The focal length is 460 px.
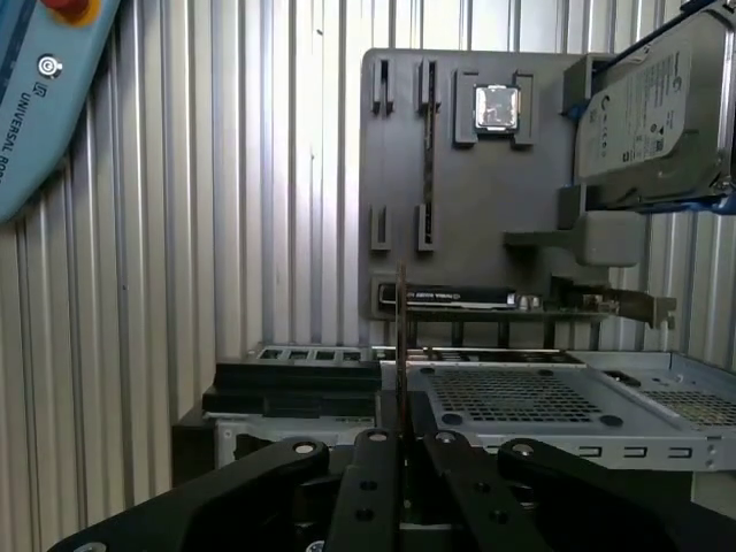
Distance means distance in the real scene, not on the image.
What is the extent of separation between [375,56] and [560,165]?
0.555 ft

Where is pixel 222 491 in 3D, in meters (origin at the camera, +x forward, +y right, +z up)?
(0.090, -0.029, -0.042)

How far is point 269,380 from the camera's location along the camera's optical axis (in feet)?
0.78

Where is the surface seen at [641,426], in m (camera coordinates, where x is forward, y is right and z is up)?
(0.227, 0.137, -0.073)

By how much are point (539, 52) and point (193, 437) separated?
370 millimetres

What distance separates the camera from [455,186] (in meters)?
0.36

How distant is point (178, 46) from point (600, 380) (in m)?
0.40

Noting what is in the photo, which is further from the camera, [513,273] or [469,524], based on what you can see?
[513,273]

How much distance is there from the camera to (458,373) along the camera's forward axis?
0.998 feet

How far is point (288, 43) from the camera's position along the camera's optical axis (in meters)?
0.36

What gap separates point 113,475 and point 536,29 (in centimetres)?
50.9

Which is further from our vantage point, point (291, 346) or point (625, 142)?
point (291, 346)

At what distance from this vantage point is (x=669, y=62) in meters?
0.25

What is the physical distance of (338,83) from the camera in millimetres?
360

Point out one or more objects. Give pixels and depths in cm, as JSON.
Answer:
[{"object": "processor chip", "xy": [497, 109], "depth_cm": 34.6}, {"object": "light-blue handheld controller", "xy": [46, 104], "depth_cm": 32.2}, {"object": "silver hard drive", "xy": [650, 109], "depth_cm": 26.9}, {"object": "tray", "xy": [483, 196], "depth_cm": 36.2}, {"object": "expansion card", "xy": [460, 299], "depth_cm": 29.6}]

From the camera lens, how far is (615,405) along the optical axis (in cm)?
25.3

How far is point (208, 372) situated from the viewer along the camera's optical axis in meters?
0.38

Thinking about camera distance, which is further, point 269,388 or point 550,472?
point 269,388
